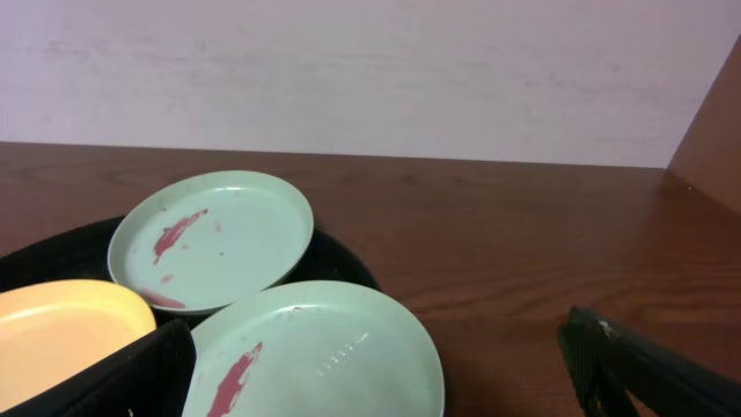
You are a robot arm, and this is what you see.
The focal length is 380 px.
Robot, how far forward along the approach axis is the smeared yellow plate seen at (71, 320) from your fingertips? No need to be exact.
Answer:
6in ahead.
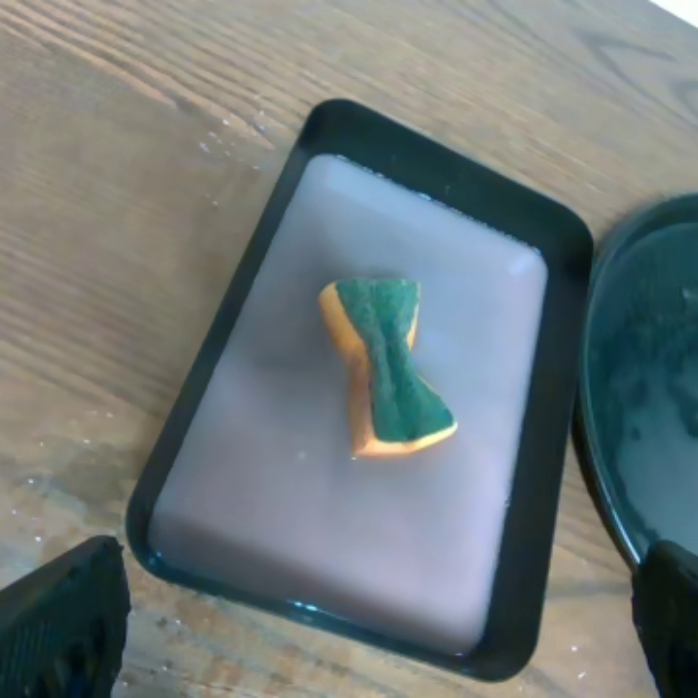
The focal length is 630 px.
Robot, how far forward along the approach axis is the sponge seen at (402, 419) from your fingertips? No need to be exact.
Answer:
7in ahead.
